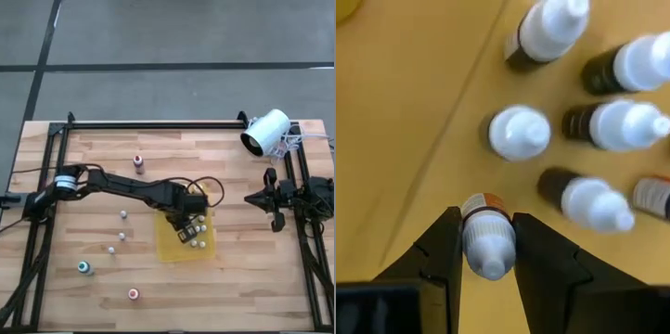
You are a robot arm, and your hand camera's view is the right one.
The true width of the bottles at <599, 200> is 1.7 cm.
